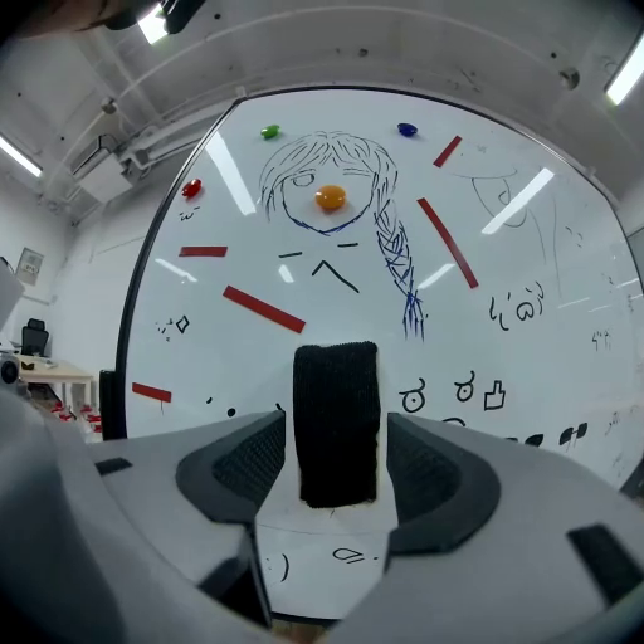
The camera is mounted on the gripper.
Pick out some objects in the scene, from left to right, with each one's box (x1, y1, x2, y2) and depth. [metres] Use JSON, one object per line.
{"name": "red magnet", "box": [181, 179, 201, 199], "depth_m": 0.179}
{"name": "red magnetic strip", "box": [223, 286, 306, 333], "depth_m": 0.151}
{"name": "orange magnet", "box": [316, 185, 346, 211], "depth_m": 0.162}

